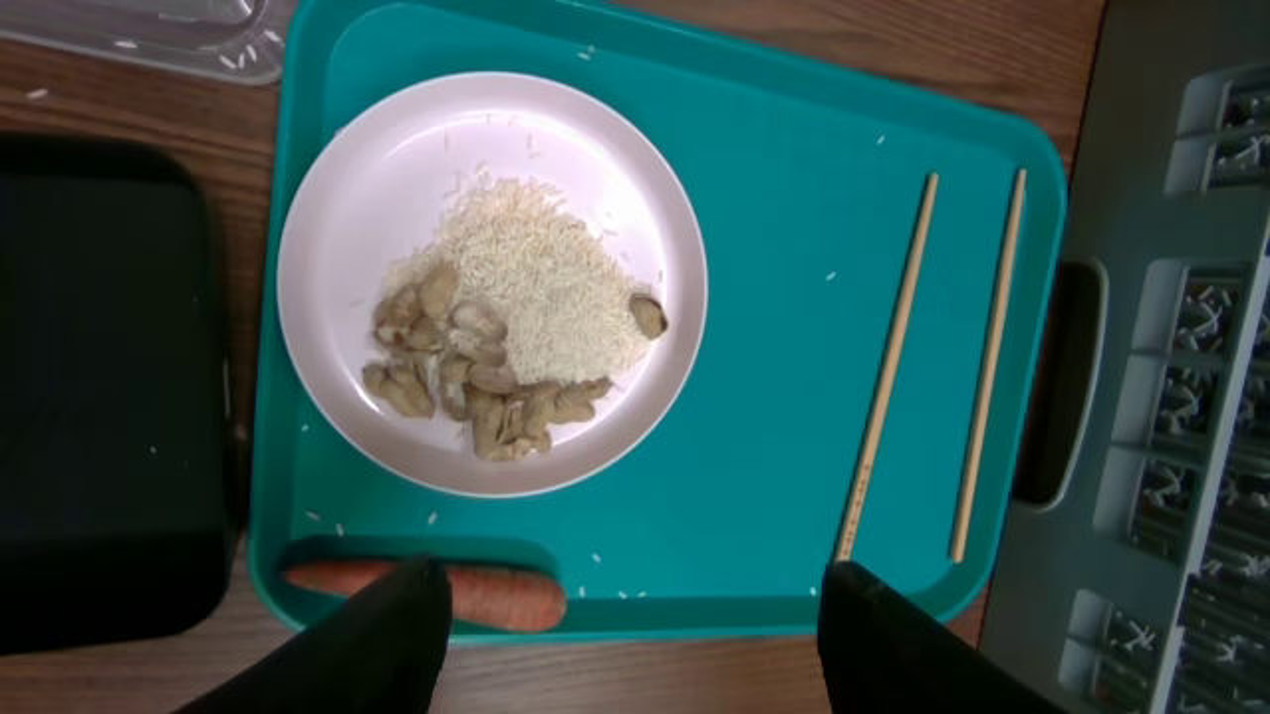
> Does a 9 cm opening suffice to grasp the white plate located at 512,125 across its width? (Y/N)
N.
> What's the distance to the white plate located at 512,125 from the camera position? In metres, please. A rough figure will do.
The depth is 0.29 m.
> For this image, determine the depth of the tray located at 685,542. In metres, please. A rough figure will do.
Depth: 0.35 m.
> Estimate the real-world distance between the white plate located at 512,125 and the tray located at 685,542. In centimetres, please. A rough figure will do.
About 23 cm, straight-line.
